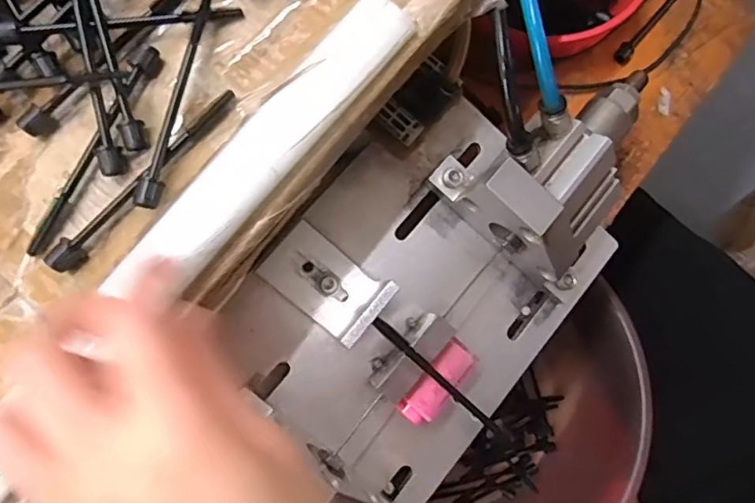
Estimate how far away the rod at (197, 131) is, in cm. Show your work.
Endpoints: (229, 90), (56, 272)
True size ≈ 10.4 cm
Size in the image = √((229 − 56)² + (272 − 90)²) = 251 px
Focal length ≈ 560 px
Distance from the camera = focal length × true size ÷ size in the image = 560 × 10.4 ÷ 251 = 23.2 cm
